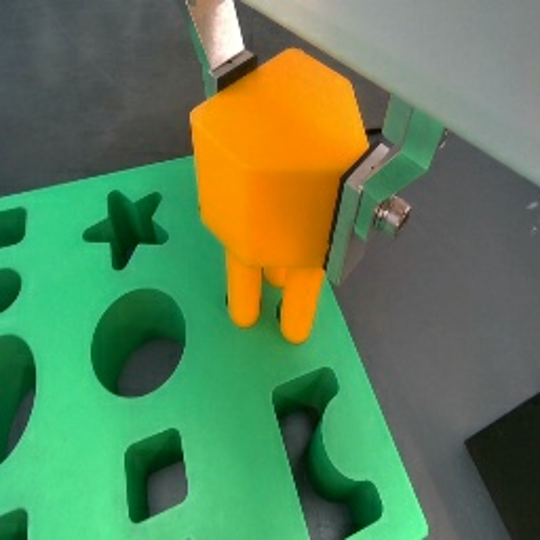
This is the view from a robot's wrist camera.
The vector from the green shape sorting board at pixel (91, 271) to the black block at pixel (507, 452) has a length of 26.8 cm.
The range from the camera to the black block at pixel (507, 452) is 19.5 cm.
